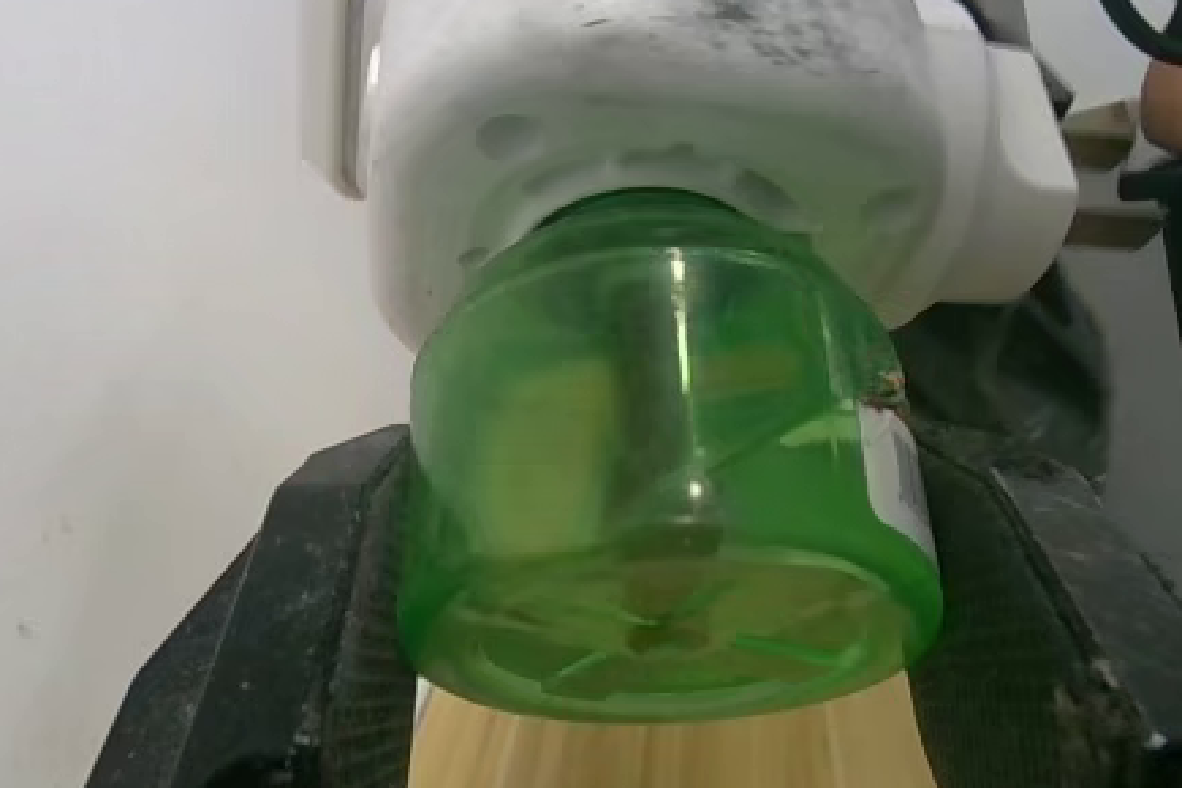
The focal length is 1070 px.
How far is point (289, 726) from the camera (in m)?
0.060
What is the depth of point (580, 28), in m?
0.080
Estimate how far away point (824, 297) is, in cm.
7.8
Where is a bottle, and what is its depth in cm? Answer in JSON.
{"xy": [667, 525], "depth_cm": 6.7}
